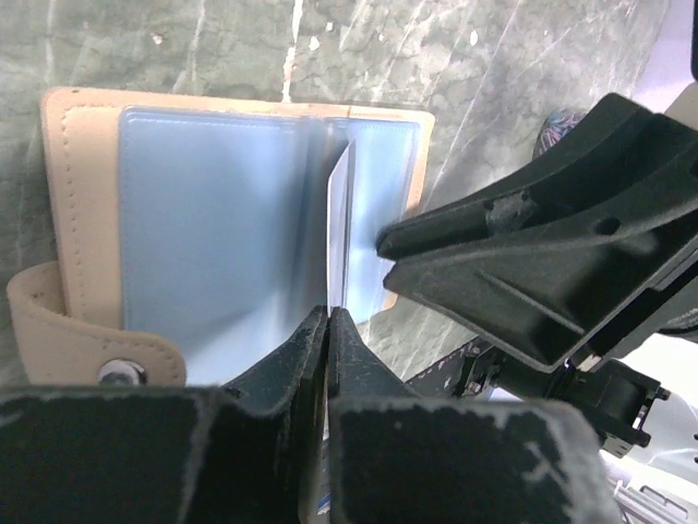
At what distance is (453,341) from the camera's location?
0.366 meters

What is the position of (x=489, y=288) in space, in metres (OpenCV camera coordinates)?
(0.057, 0.010, 0.172)

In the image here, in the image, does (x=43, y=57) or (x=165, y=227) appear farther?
(x=165, y=227)

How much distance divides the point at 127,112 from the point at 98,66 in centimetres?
1.1

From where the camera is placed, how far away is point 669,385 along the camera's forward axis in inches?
25.03

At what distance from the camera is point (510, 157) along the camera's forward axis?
12.23 inches

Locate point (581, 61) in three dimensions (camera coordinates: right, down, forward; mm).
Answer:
(194, -168, 350)

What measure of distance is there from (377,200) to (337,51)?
0.207 ft

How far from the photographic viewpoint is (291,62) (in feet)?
0.452

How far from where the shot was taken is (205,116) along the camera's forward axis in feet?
0.385

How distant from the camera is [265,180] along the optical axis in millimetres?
133

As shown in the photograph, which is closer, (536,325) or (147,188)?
(147,188)

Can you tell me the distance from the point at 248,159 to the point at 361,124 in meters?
0.058

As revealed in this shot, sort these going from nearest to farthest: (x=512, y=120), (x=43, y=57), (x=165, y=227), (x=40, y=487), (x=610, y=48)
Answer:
1. (x=40, y=487)
2. (x=43, y=57)
3. (x=165, y=227)
4. (x=512, y=120)
5. (x=610, y=48)

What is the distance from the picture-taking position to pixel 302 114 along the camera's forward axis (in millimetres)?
147

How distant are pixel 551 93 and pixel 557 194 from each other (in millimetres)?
186

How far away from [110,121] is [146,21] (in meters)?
0.026

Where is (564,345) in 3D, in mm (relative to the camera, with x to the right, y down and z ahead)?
(90, 33, 176)

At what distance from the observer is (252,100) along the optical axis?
0.430 feet

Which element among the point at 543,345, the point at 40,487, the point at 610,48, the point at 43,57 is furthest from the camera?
the point at 610,48

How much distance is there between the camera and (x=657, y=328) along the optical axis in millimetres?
168
